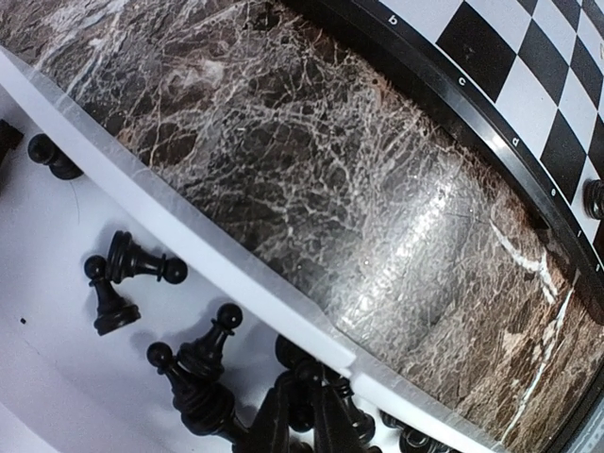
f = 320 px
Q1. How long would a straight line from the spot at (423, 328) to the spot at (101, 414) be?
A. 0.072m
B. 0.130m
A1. B.

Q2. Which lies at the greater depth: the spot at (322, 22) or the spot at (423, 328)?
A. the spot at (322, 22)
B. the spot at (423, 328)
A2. B.

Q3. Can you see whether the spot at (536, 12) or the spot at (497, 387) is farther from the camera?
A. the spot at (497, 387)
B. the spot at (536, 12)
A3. A.

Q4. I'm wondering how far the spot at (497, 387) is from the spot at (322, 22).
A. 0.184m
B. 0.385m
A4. A.

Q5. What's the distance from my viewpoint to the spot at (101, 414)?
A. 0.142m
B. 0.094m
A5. B.

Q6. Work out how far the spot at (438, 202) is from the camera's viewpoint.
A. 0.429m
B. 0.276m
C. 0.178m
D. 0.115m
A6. D.

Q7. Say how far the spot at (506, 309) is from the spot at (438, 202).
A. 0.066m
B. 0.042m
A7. A.

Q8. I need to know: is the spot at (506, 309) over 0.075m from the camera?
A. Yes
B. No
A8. A.

